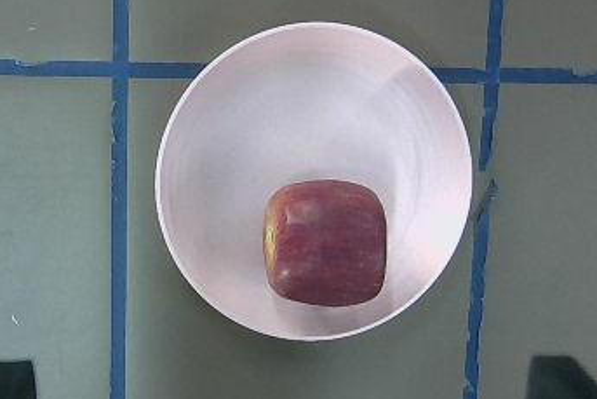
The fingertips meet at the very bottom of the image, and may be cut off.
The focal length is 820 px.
does the gripper need to shift left to line up with the plate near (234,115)
Yes or no?
Answer:
Yes
Is the apple located on the left relative to the gripper in this image? Yes or no?
Answer:
No
Along the gripper frame's vertical axis, how far is the plate from where the gripper points? I need it in cm. Positive means up.
Answer:
0.8
how far forward must the claw go to be level with the apple
I need it in cm.
Answer:
28.5
